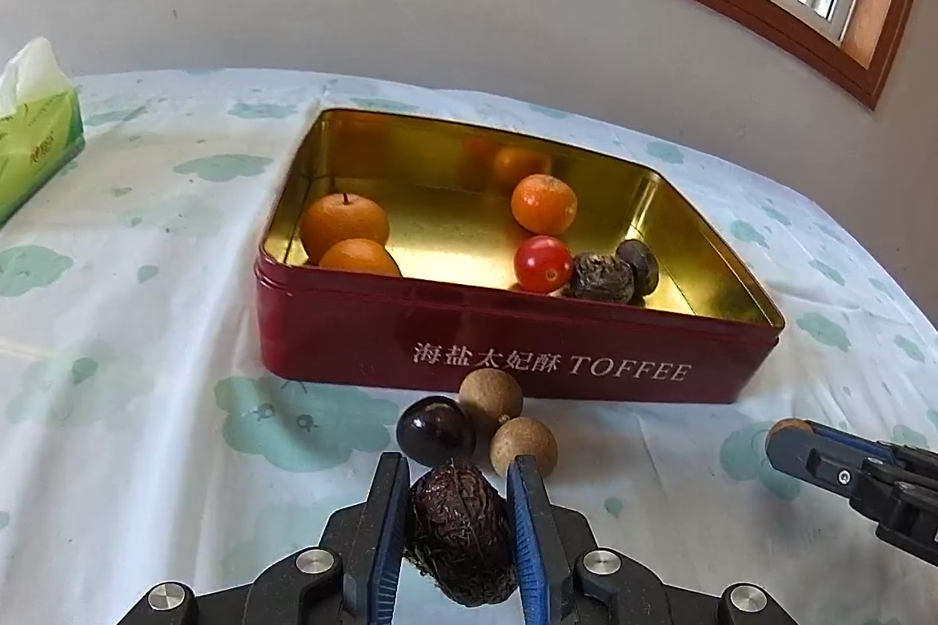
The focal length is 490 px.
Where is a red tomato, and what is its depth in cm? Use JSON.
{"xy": [543, 262], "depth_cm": 23.7}
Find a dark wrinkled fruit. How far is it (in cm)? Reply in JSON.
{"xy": [454, 529], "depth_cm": 10.4}
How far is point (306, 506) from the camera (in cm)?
14.4
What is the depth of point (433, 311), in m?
0.165
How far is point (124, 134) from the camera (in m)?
0.313
